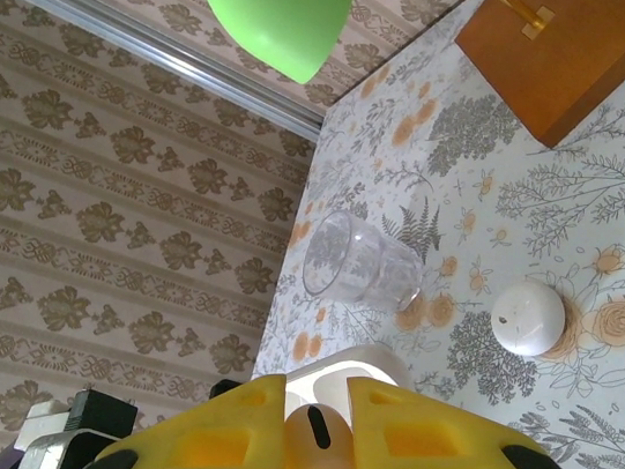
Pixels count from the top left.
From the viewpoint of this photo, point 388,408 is 7.5 cm away.
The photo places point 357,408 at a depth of 7.6 cm.
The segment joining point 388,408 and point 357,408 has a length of 0.5 cm.
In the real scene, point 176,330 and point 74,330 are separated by 15.1 cm, point to point.
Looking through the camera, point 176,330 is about 74.6 cm away.
